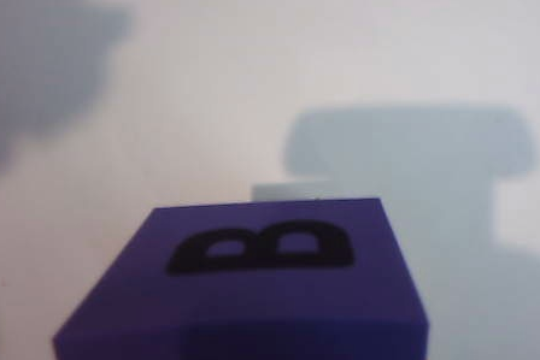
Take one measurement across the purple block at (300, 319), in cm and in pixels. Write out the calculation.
Physical span: about 5.1 cm
Edge pixels: (69, 319), (427, 319)
Span in pixels = 427 - 69 = 358 px
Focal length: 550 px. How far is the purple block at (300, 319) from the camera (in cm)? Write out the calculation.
Distance from the camera = focal length * physical span / span in pixels = 550 * 5.1 / 358 = 7.8 cm
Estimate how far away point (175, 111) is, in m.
0.204
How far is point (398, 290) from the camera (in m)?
0.084
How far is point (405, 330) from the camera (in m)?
0.077
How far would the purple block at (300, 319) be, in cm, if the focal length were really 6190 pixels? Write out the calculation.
Distance from the camera = focal length * physical span / span in pixels = 6190 * 5.1 / 358 = 88.2 cm
